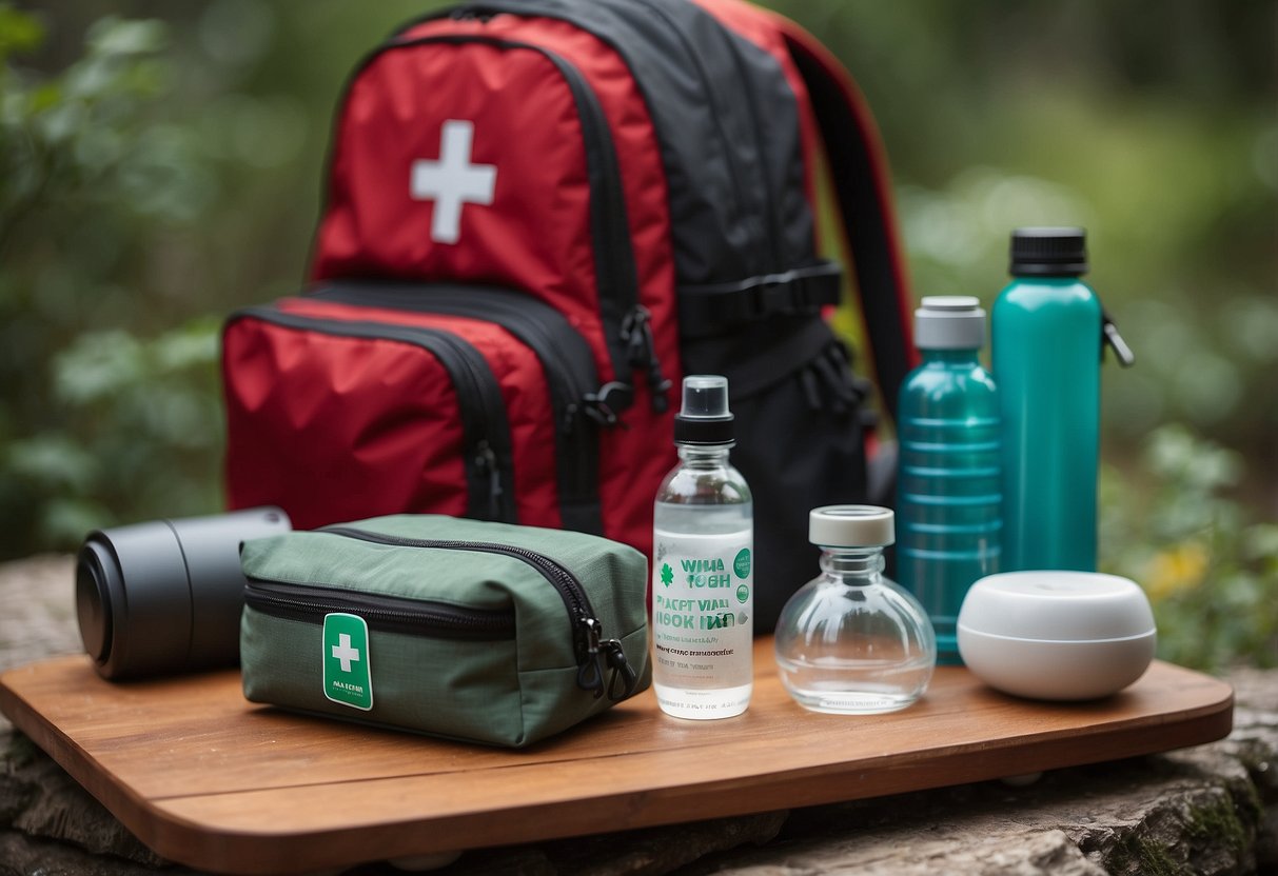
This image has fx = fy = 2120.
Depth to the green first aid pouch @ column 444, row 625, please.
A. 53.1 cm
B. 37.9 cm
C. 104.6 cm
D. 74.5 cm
C
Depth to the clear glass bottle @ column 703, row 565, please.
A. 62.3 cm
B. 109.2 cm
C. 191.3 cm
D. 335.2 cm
B
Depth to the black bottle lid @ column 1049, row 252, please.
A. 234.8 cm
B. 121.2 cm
B
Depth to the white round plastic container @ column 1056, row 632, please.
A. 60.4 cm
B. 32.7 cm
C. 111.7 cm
C
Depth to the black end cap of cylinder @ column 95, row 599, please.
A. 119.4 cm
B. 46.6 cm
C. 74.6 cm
A
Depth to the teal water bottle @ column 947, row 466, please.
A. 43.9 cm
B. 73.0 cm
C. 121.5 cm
C
